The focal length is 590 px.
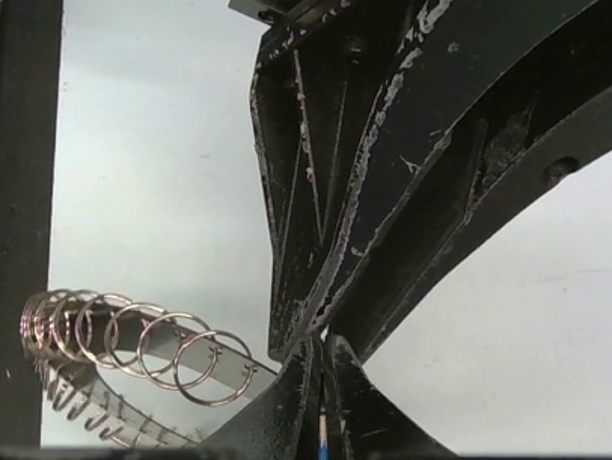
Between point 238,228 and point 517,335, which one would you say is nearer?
point 238,228

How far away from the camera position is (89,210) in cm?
37.8

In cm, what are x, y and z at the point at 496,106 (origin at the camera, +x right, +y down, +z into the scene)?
(4.3, -2.8, 13.4)

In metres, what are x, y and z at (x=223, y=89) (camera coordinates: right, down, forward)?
(-0.061, -0.104, 0.455)

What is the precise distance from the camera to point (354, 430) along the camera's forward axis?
0.08m

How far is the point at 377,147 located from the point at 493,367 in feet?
1.16

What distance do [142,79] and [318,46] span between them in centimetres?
32.0

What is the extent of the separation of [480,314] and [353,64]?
0.35 metres

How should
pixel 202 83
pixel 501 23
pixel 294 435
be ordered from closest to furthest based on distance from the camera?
pixel 294 435, pixel 501 23, pixel 202 83

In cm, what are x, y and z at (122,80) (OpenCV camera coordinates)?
(-12.9, -10.4, 42.9)

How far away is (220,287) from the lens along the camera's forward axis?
1.263 ft

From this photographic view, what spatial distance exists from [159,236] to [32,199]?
78mm

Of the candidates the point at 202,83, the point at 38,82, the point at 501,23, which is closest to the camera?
the point at 501,23

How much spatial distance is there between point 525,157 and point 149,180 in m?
0.31

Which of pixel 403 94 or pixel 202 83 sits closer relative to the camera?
pixel 403 94

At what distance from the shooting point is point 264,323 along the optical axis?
0.38m

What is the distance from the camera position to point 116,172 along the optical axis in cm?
39.6

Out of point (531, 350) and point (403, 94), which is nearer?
point (403, 94)

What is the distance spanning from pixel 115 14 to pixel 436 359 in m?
0.35

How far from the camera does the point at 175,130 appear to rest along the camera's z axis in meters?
0.42

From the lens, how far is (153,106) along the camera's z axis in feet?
1.40

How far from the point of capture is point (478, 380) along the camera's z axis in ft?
1.40

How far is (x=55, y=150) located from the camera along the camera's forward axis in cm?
38.9
